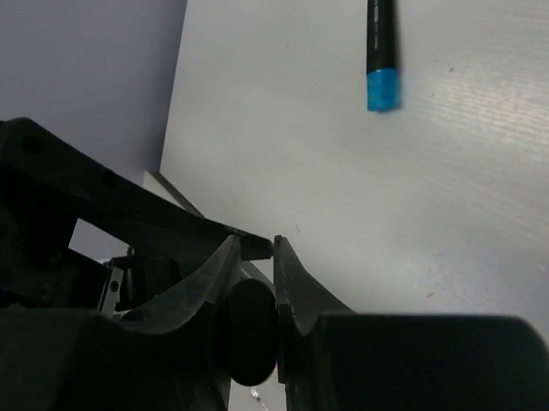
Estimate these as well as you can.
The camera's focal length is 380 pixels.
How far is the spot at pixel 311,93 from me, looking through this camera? 40.5 centimeters
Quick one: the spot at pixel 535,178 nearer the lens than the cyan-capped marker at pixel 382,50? Yes
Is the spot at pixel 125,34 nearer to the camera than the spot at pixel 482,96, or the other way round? The spot at pixel 482,96
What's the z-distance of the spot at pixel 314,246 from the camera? 41.1 centimeters
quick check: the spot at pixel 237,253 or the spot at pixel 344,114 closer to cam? The spot at pixel 237,253
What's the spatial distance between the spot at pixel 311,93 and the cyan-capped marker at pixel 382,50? 10.0 centimeters
